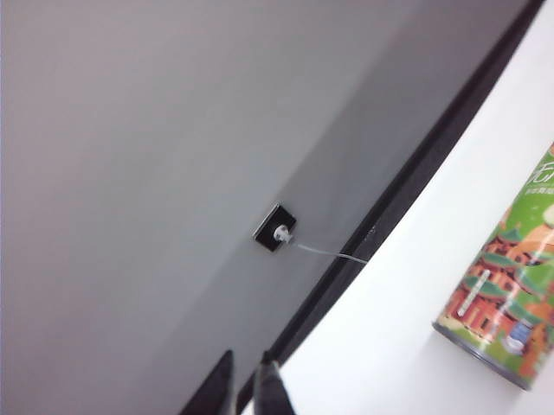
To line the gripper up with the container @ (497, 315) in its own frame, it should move 13.5 cm to the right and 9.0 cm down.
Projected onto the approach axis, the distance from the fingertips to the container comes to 11.1 cm.
